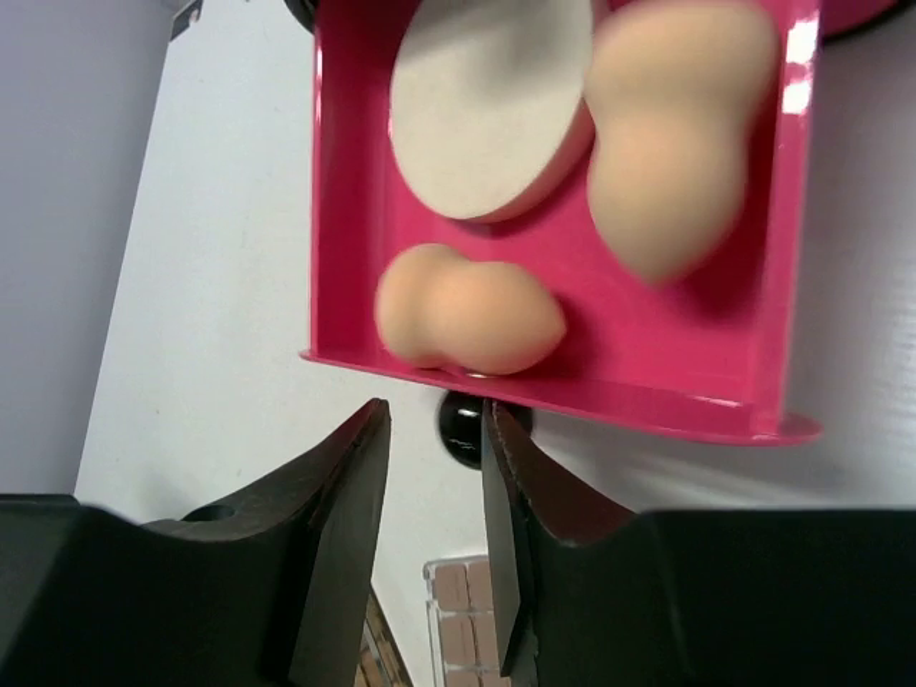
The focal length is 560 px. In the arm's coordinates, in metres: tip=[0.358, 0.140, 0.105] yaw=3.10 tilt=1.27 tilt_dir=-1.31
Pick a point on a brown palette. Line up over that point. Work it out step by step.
Brown palette: at (460, 601)
Spot straight below the gripper: (608, 441)
Offset right in the picture ≈ -0.069 m
Offset up in the picture ≈ -0.064 m
Picture right, in the arm's axes = (cos(yaw), sin(yaw)) = (cos(3.10), sin(3.10)) = (-0.999, 0.042)
Picture up, in the arm's axes = (-sin(yaw), cos(yaw)) = (-0.042, -0.999)
Move = offset right · picture right + offset up · picture up = -0.069 · (-0.999, 0.042) + (-0.064) · (-0.042, -0.999) = (0.072, 0.061) m
Goal = tip + move = (0.358, 0.140) + (0.072, 0.061) = (0.430, 0.201) m
Length of the move = √(0.072² + 0.061²) = 0.094 m
Lined up to begin with (within 0.02 m)? 0.094 ≥ 0.02, so no
